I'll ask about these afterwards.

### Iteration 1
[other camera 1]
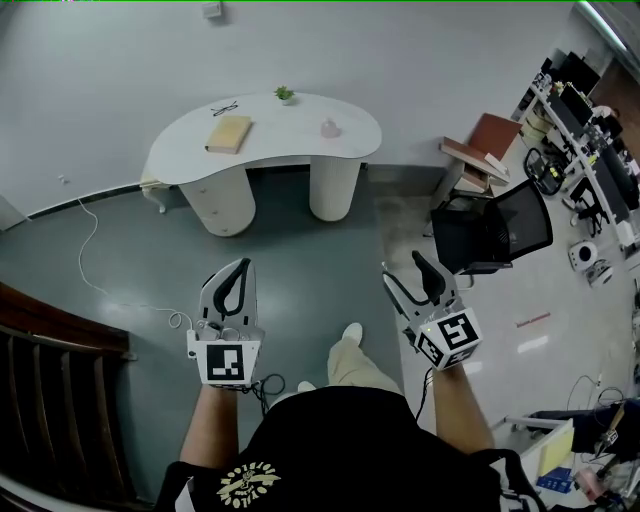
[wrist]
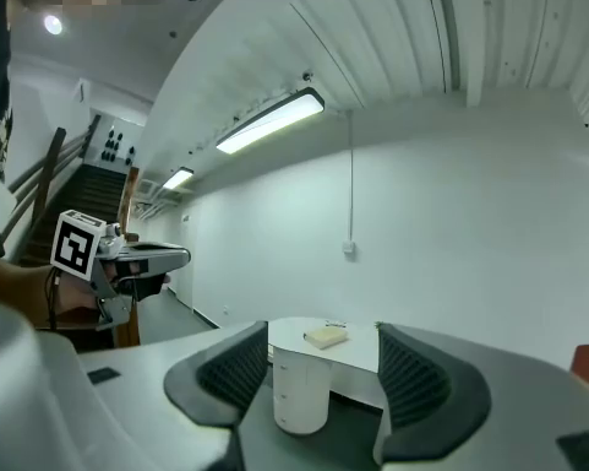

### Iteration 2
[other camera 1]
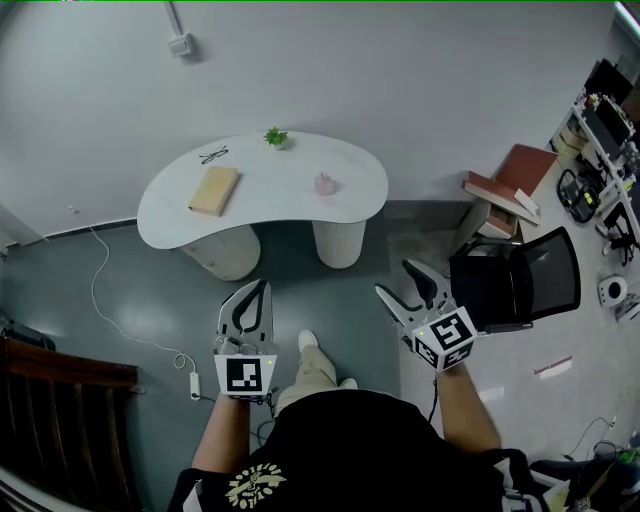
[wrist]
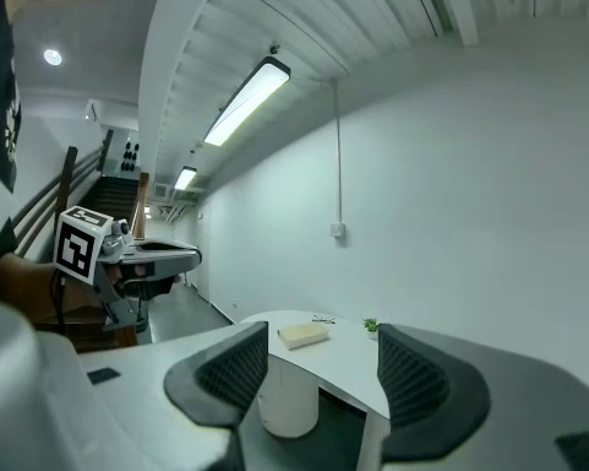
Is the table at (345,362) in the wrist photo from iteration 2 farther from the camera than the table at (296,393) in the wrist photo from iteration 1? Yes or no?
No
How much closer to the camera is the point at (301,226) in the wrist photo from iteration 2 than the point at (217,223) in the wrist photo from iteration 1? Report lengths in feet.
4.4 feet
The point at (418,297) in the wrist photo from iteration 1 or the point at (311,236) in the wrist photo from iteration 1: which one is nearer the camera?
The point at (418,297) in the wrist photo from iteration 1
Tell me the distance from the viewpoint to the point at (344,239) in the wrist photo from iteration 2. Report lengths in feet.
Approx. 3.8 feet
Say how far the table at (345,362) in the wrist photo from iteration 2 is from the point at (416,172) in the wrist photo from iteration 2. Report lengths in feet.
Approx. 3.2 feet
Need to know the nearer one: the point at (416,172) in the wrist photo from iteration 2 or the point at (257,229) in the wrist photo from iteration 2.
The point at (416,172) in the wrist photo from iteration 2
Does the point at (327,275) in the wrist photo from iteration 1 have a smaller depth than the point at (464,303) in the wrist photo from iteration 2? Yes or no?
No
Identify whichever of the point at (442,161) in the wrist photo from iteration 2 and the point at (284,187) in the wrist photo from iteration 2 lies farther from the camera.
The point at (284,187) in the wrist photo from iteration 2
